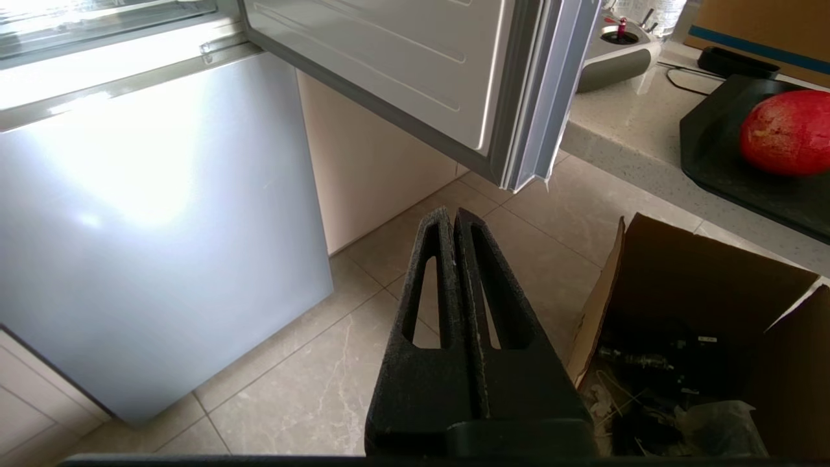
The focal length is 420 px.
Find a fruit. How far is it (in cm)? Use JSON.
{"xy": [788, 133], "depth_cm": 39.2}
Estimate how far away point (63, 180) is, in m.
0.646
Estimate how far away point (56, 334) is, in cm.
76.4
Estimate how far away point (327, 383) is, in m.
1.152
